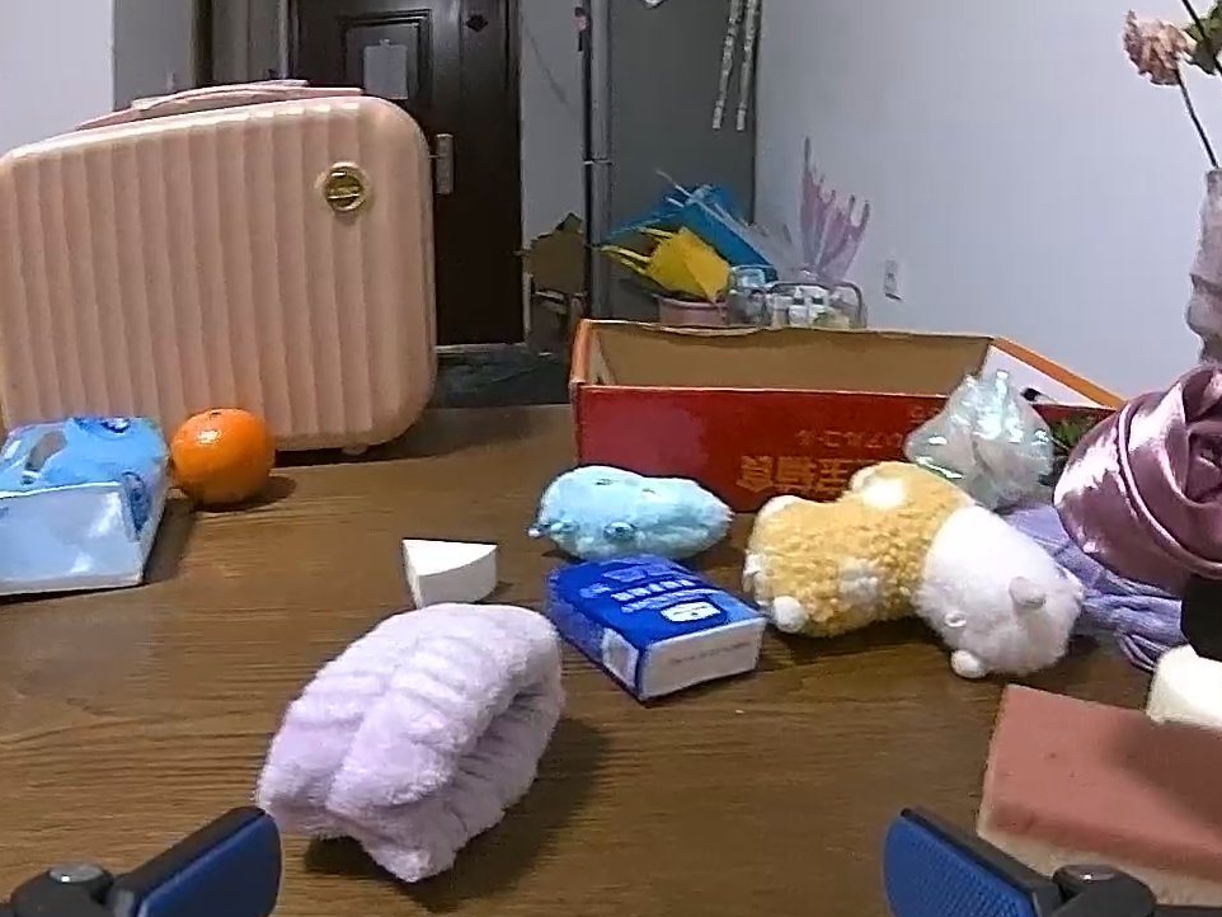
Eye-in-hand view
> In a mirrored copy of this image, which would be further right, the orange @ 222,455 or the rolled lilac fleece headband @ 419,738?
the orange
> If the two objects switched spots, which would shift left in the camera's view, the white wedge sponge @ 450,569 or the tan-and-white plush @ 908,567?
the tan-and-white plush
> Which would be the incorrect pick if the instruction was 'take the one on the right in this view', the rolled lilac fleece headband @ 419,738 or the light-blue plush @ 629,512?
the rolled lilac fleece headband
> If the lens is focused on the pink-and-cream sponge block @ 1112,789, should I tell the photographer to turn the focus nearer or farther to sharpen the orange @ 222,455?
farther
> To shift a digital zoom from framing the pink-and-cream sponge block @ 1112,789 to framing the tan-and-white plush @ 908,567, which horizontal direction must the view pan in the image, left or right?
left
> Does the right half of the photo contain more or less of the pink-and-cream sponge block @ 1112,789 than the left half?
more
